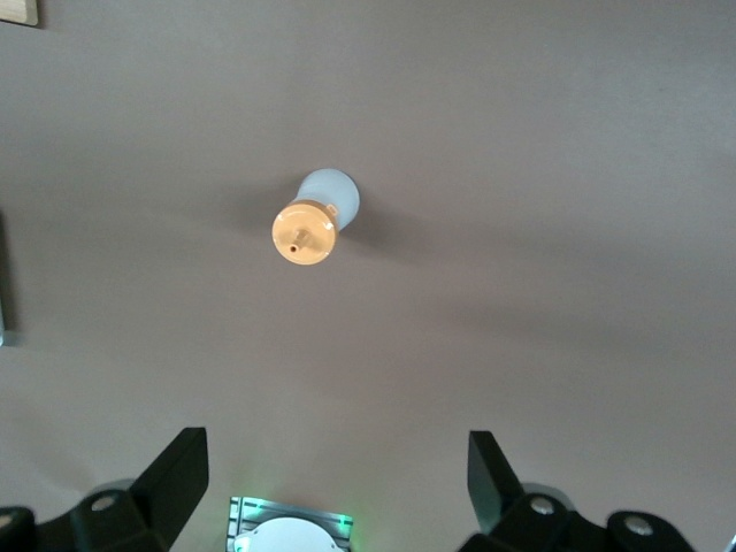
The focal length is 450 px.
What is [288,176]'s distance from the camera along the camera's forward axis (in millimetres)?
513

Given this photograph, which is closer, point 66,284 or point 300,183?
point 300,183

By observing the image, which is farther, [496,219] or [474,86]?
[496,219]

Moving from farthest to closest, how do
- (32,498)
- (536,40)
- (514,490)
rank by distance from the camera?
(32,498) > (536,40) > (514,490)

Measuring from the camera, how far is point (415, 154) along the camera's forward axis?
1.629 ft

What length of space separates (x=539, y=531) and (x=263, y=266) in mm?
494

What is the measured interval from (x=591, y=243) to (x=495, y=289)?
4.86 inches

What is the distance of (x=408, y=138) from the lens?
0.491 m

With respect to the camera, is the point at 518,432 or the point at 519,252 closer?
the point at 519,252

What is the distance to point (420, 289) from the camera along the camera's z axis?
1.819 feet

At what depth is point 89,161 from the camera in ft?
1.695

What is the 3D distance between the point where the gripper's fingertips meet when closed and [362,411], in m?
0.478

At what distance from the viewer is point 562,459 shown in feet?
2.091

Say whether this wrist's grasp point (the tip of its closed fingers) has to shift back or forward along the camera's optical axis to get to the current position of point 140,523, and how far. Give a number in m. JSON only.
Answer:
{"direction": "back", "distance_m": 0.062}

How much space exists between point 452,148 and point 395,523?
0.573m

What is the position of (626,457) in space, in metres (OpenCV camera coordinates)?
(0.365, 0.257, 0.631)

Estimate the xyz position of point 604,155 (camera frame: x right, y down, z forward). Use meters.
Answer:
(0.257, -0.135, 0.487)

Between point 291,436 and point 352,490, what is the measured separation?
13.2cm

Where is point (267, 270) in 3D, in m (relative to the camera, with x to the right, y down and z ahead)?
(-0.129, -0.009, 0.556)

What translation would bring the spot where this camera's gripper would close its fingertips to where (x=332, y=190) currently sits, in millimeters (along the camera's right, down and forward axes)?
(-26, -145, 272)

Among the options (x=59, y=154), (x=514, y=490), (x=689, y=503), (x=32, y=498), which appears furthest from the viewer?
(x=32, y=498)

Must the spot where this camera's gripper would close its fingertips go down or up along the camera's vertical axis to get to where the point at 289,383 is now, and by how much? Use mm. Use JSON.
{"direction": "down", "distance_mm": 86}

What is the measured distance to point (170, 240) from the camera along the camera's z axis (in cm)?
54.8

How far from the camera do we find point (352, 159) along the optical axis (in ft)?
1.647

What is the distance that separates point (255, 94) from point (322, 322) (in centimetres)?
28.1

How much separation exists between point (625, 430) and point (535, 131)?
432mm

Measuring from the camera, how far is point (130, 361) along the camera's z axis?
0.614 metres
